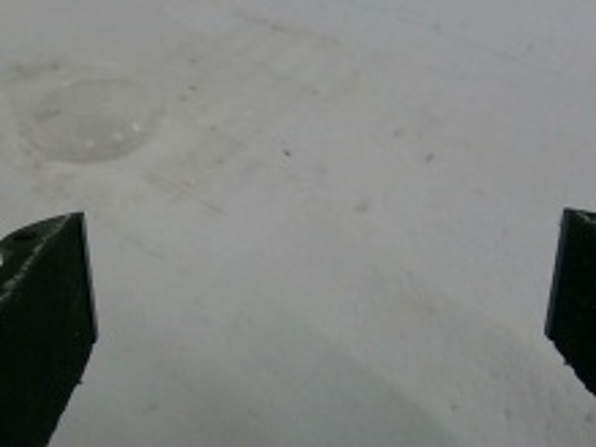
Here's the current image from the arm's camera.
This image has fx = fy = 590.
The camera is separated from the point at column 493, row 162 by 19.0cm.
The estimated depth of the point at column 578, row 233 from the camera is 9.5cm.
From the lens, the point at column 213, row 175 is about 17.8cm away.
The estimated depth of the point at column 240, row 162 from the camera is 18.4cm.
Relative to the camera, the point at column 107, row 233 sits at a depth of 16.0cm.
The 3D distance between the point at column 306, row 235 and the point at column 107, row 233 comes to 5.5cm.
